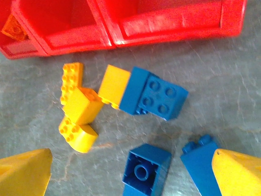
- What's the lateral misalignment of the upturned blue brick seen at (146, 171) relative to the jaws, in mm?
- right by 13 mm
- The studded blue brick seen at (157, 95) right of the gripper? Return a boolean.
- true
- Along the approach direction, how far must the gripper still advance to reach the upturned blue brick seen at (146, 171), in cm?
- 3.7 cm
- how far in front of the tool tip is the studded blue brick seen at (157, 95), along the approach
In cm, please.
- 6.1 cm
